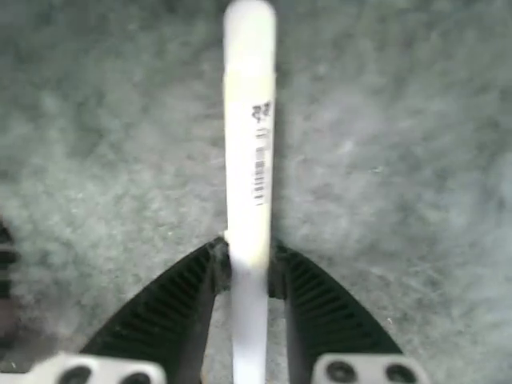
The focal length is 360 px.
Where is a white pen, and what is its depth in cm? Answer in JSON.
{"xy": [250, 120], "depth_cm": 8.3}
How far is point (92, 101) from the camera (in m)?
0.09
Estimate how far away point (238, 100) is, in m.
0.08
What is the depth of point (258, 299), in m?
0.11
